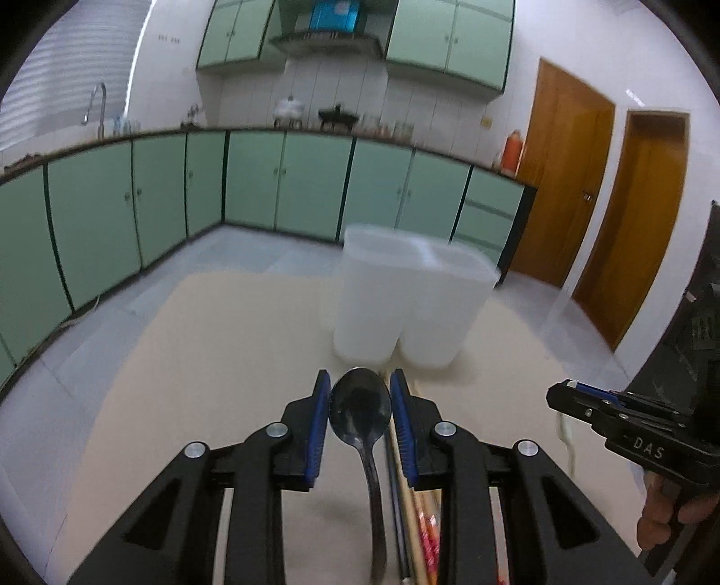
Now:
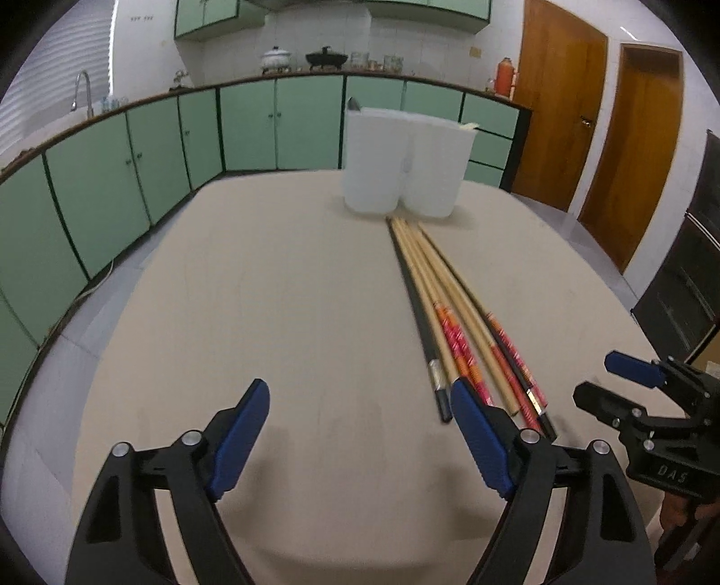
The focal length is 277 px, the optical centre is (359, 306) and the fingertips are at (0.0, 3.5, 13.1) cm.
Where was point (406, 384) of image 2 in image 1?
out of view
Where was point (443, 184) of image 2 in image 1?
[447, 332]
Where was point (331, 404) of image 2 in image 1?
out of view
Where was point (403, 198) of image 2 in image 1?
[402, 340]
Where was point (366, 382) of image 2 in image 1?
out of view
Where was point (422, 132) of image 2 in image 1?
[430, 280]
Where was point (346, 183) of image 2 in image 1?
[339, 323]
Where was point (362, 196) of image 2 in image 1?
[355, 342]
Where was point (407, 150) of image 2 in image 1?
[414, 301]
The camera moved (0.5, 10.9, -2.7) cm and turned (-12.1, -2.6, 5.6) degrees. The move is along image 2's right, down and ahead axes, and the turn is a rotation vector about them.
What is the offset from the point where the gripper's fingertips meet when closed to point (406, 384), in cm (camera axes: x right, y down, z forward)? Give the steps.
In image 1: out of view, so can't triangulate
Depth by eye ≈ 16.4 cm
Right of the camera ≈ 2.9 cm
Down from the camera ≈ 4.8 cm
Offset = (right, down, depth) − fingertips = (2.9, 4.8, 16.4) − (0.0, 3.5, 13.1) = (2.9, 1.3, 3.3) cm
Between the fingers? no
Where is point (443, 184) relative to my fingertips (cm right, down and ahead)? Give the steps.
In image 1: (447, 332)
Lens distortion: too large to triangulate
Depth by eye ≈ 29.5 cm
Right of the camera ≈ 9.9 cm
Down from the camera ≈ -14.4 cm
Offset = (right, down, depth) − fingertips = (9.9, -14.4, 29.5) − (0.0, 3.5, 13.1) = (9.9, -17.9, 16.4) cm
Between the fingers? no
